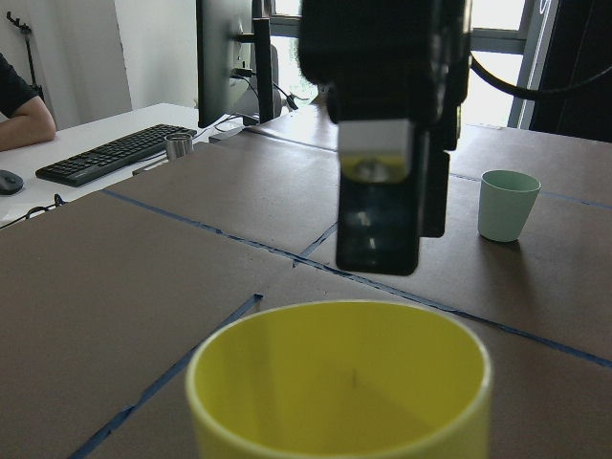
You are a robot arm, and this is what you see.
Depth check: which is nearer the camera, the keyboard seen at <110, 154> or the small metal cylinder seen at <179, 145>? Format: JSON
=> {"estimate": "small metal cylinder"}
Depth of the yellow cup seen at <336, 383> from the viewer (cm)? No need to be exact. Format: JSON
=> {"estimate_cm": 13}
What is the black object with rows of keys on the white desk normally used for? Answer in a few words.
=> Typing on a computer
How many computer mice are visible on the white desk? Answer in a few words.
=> One mouse
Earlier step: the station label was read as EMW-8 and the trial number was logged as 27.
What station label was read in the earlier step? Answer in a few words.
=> EMW-8
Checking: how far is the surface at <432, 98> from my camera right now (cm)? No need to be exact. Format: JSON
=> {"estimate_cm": 12}
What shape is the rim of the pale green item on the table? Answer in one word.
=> Round
